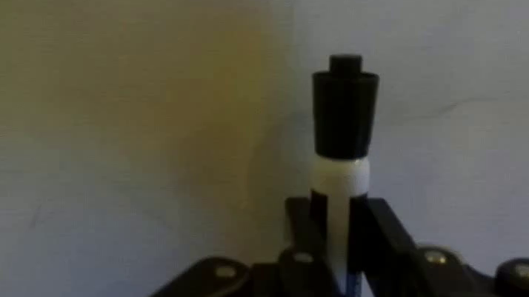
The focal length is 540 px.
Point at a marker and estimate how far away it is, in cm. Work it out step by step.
Pixel: (344, 86)
Edges: (312, 179), (369, 180)
Apparent span = sqrt((369 - 312)**2 + (180 - 179)**2) = 57 px
Physical span ~ 1.6 cm
Depth = focal length * physical span / apparent span = 540 * 1.6 / 57 = 15.2 cm
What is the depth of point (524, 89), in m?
0.176
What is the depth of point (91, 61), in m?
0.164
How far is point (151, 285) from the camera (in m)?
0.185
